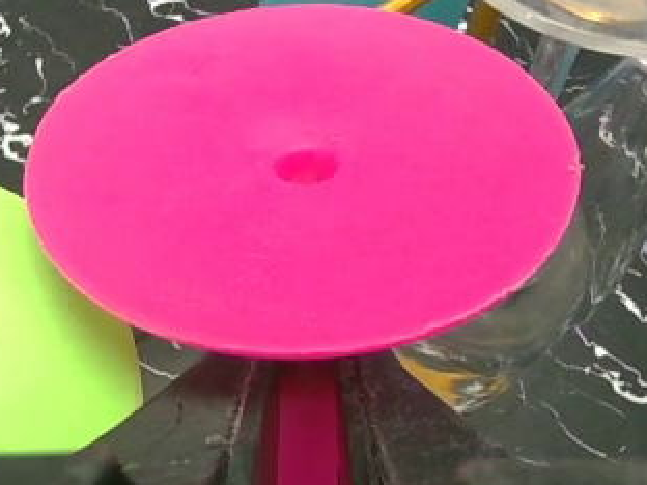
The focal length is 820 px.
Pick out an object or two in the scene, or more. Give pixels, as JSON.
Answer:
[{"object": "pink wine glass", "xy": [305, 181]}]

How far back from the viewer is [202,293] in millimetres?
99

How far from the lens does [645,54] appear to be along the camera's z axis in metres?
0.133

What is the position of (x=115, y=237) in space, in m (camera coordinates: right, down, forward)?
(-0.027, -0.001, 0.105)

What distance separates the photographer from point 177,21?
59.1 centimetres

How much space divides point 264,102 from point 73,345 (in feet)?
0.153

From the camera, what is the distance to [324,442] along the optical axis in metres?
0.109

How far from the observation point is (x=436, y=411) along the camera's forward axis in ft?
0.306

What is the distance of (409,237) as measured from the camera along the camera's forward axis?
10.5 centimetres

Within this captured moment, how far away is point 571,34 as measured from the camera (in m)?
0.133

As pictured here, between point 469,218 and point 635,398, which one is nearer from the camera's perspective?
point 469,218

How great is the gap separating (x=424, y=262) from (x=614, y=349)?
1.358ft

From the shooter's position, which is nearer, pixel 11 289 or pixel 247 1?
pixel 11 289

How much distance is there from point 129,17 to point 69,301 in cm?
53.0

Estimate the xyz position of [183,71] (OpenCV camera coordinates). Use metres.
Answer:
(-0.022, -0.027, 0.127)

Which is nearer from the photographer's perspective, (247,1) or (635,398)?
(635,398)

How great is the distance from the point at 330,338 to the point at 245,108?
4.3cm

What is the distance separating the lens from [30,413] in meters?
0.093
